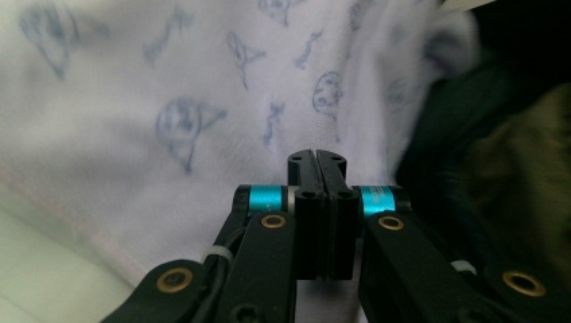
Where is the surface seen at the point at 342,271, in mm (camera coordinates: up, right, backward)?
(-31, 16, -82)

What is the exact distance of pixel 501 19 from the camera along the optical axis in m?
0.288

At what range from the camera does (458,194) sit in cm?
23.7

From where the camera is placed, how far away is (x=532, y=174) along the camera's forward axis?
189mm

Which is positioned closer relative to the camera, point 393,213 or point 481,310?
point 481,310

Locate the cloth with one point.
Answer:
(169, 86)

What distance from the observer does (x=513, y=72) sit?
11.45 inches

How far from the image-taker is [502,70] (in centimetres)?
29.1

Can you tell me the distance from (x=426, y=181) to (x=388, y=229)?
0.698ft

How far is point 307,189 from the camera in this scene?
3.34 inches

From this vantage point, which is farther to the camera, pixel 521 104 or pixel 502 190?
pixel 521 104

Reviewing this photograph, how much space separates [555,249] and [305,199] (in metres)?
0.184

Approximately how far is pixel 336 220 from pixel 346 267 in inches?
0.57

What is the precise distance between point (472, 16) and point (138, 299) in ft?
1.249

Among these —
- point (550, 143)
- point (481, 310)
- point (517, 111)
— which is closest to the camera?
point (481, 310)

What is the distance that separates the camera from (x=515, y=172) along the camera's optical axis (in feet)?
0.653

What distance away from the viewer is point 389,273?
0.197 ft

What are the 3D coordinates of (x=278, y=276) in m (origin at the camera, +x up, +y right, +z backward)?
(-0.022, -0.001, -0.056)
